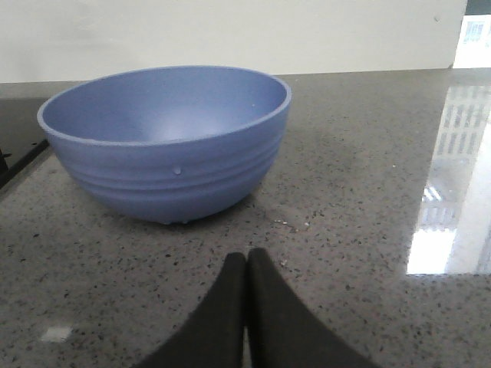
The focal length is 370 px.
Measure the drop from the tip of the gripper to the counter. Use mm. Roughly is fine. 60 millimetres.
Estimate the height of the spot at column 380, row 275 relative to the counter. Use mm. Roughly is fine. 0 millimetres.
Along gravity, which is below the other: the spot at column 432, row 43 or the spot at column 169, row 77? The spot at column 432, row 43.
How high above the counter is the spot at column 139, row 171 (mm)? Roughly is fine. 61 millimetres.
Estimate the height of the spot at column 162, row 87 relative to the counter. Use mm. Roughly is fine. 58 millimetres.
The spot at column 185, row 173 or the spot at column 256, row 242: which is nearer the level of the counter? The spot at column 256, row 242.
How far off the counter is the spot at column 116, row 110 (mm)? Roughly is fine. 50 millimetres.
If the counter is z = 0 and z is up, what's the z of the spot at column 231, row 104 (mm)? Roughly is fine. 47 millimetres.
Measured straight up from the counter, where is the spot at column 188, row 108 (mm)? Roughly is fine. 40 millimetres.
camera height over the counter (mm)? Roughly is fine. 146 millimetres.
